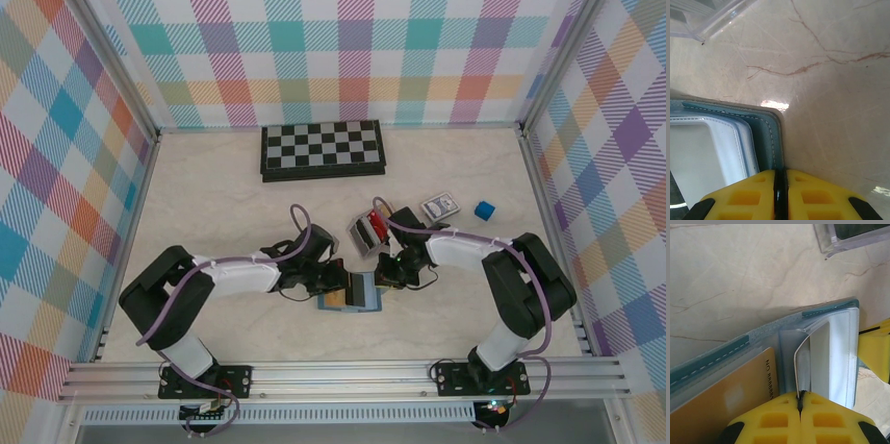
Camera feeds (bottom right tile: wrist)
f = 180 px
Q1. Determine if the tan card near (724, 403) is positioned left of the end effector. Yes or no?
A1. yes

